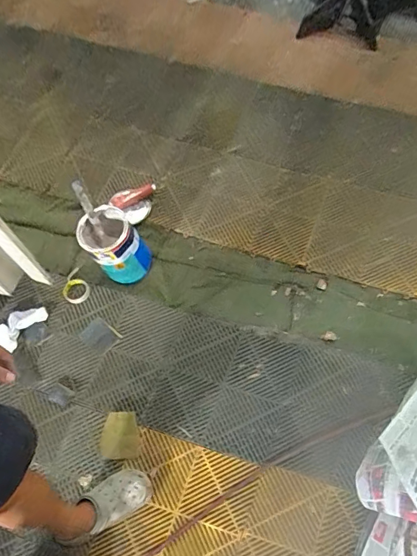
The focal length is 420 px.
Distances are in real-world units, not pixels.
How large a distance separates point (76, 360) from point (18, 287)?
325 millimetres

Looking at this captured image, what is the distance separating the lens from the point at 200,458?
114.9cm

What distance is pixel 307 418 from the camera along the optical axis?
1.184 meters

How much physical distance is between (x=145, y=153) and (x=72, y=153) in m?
0.277

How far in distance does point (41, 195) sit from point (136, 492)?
3.795 feet

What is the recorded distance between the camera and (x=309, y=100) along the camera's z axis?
1.853 m

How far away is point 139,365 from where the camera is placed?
4.325ft

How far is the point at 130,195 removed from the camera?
166.7cm

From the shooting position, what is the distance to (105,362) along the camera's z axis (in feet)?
4.372

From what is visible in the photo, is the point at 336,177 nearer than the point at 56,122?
Yes

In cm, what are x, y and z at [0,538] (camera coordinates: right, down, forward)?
(-57.7, 72.0, 107.3)

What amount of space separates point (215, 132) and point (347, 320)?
3.083 ft

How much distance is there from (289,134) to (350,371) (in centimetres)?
101.8

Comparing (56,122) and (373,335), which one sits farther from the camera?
(56,122)

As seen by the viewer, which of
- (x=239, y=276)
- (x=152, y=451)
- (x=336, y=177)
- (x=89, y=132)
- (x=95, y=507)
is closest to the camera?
(x=95, y=507)

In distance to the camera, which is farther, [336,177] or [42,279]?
[336,177]

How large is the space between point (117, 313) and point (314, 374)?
26.82 inches

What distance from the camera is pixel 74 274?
4.946ft

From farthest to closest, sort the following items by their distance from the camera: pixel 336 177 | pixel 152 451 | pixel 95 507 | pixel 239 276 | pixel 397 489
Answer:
pixel 336 177, pixel 239 276, pixel 152 451, pixel 95 507, pixel 397 489

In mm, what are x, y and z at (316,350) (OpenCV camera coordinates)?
(351, 238, 1305)

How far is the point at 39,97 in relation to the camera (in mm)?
1926

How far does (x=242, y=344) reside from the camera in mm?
1339

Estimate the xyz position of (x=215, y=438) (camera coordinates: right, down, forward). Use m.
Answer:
(0.020, 0.483, 1.176)
